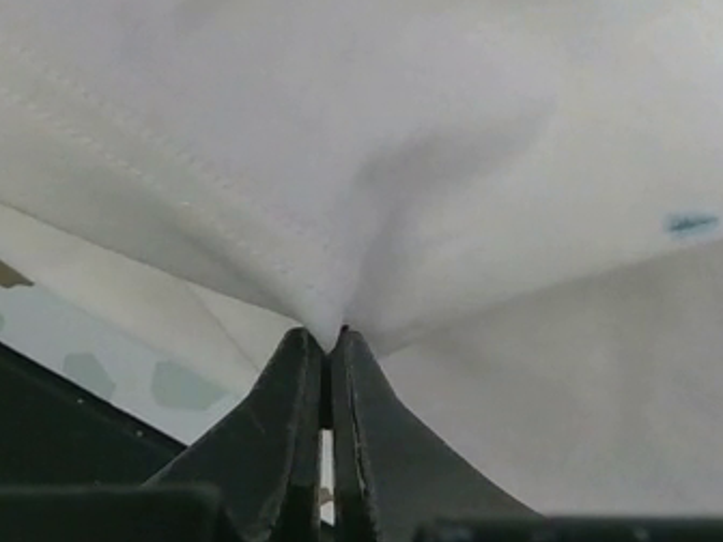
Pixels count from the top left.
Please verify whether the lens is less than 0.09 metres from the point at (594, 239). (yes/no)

no

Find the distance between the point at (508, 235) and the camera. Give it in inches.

5.8 inches

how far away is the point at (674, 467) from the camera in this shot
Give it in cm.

19.2 centimetres

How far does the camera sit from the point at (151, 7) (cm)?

14.5 centimetres

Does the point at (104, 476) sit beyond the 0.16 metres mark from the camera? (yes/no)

yes

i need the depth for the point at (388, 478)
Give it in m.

0.082 metres

